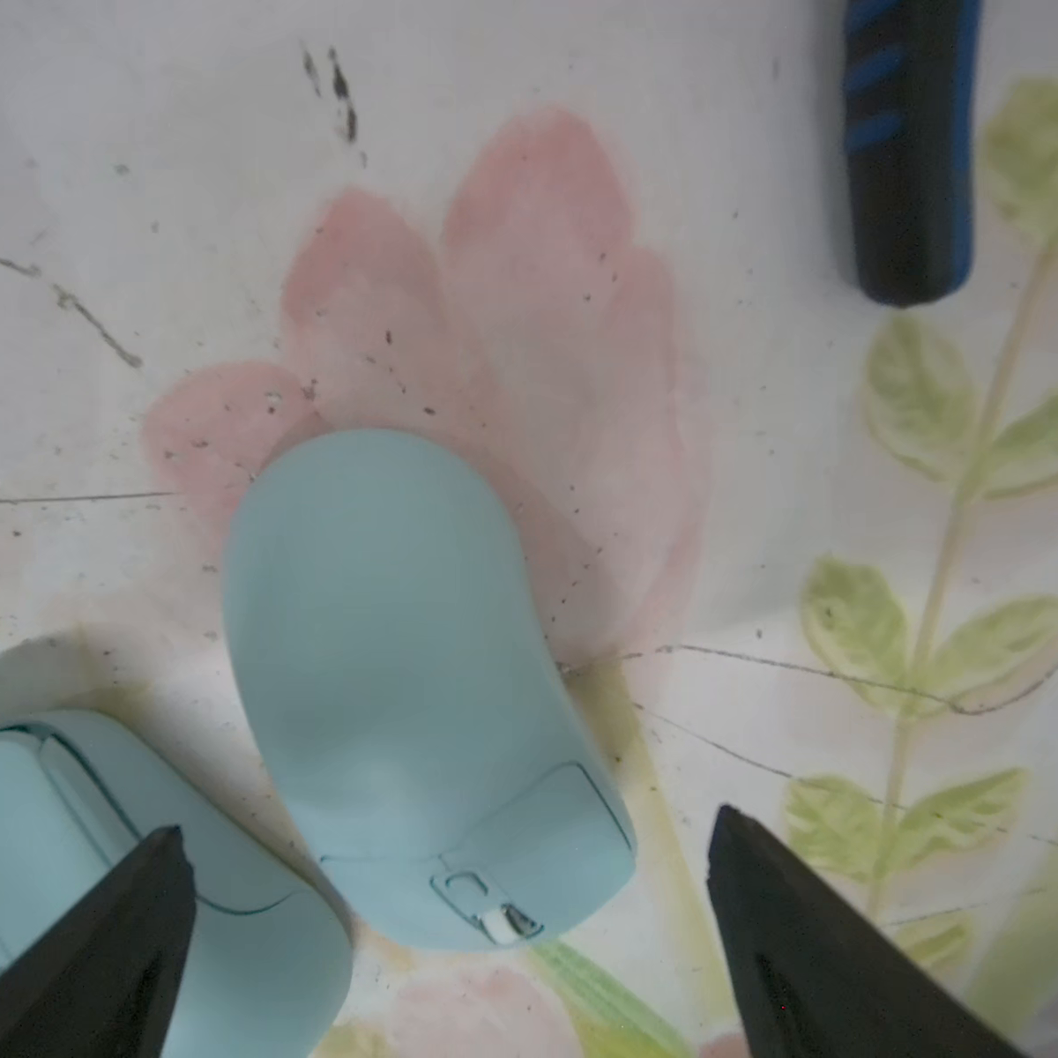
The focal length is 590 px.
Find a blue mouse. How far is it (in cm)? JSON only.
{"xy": [441, 780], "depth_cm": 9.6}
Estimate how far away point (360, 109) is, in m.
0.099
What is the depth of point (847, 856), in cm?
14.3
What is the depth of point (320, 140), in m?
0.100
